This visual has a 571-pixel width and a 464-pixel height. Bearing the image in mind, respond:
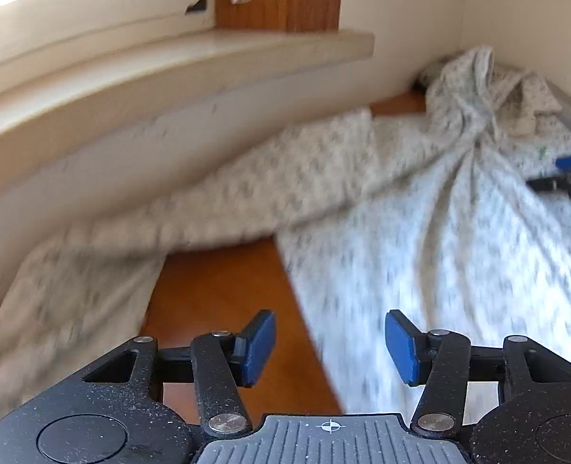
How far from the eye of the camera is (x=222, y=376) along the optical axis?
0.076 metres

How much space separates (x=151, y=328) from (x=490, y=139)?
0.384 meters

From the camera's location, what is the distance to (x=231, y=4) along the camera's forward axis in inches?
12.68

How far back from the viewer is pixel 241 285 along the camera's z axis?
7.38 inches

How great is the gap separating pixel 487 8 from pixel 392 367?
2.777 ft

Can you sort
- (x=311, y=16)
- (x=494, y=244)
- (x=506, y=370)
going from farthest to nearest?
(x=311, y=16) > (x=494, y=244) > (x=506, y=370)

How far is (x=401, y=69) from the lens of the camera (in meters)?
0.536

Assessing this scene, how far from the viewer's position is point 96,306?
0.555 feet

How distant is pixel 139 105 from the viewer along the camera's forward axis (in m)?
0.203

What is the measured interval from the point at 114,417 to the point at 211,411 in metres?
0.021

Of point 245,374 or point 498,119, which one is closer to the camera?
point 245,374

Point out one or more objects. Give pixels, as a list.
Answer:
- window sill (181, 63)

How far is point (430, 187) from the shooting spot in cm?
25.3

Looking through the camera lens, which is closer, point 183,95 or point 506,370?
point 506,370

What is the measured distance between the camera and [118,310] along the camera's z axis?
0.558ft

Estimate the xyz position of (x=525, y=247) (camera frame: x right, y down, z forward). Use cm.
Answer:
(15.9, 1.1, 19.6)

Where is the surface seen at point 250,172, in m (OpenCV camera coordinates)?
(-0.027, -0.044, 0.260)

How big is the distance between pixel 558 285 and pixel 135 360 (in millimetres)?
222
